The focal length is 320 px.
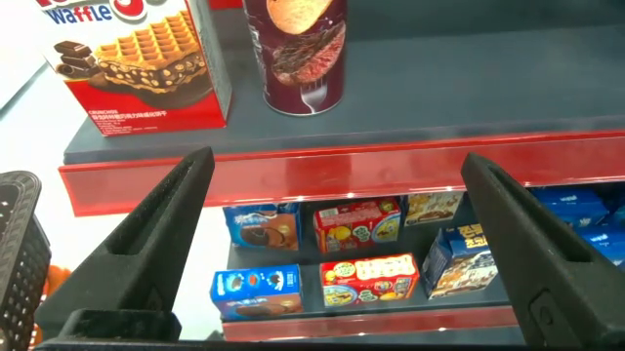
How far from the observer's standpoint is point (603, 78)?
0.254 m

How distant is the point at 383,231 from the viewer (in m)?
0.515

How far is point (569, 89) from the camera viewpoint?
24.7 cm

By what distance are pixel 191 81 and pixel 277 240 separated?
38.0 centimetres

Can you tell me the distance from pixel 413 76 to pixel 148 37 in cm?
19.4

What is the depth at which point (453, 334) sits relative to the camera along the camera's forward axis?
1.627 feet

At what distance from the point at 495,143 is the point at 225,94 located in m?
0.192

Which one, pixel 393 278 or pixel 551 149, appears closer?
pixel 551 149

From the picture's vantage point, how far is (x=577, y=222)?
0.454 m

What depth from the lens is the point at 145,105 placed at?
202mm

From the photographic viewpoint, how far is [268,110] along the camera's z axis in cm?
23.6

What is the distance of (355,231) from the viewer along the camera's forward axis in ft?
1.659

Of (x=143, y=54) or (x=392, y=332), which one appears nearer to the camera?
(x=143, y=54)

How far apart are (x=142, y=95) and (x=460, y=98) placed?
0.732 ft

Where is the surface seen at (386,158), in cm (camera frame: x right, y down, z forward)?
(5.0, -1.4, 21.6)

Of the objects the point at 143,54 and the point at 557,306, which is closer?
the point at 557,306

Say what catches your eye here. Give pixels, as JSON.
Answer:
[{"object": "black basket", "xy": [15, 254]}]

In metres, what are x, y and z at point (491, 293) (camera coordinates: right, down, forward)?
(0.279, 0.178, 0.492)
